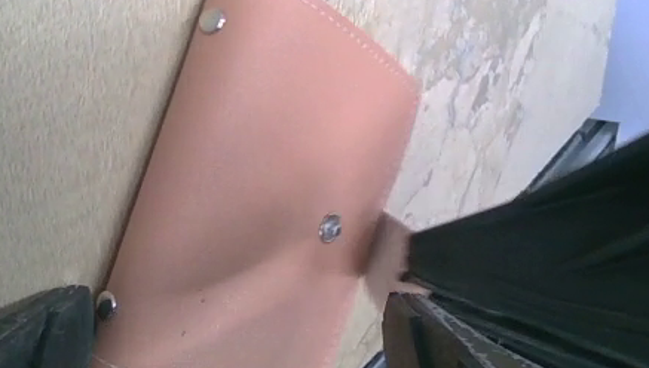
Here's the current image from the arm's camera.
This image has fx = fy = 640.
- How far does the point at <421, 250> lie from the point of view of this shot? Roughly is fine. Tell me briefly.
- 17 centimeters from the camera.
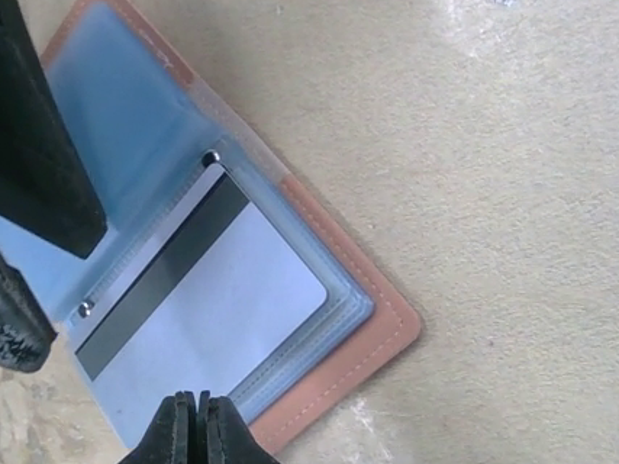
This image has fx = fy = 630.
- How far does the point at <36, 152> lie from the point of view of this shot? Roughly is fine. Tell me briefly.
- 17 centimeters from the camera.
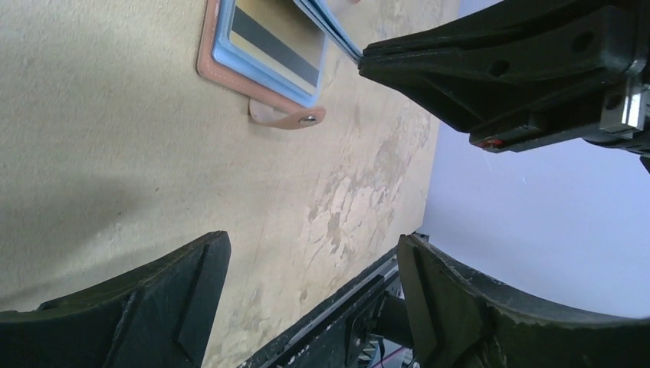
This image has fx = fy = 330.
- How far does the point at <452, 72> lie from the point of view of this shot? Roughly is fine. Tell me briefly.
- 17 centimeters from the camera.
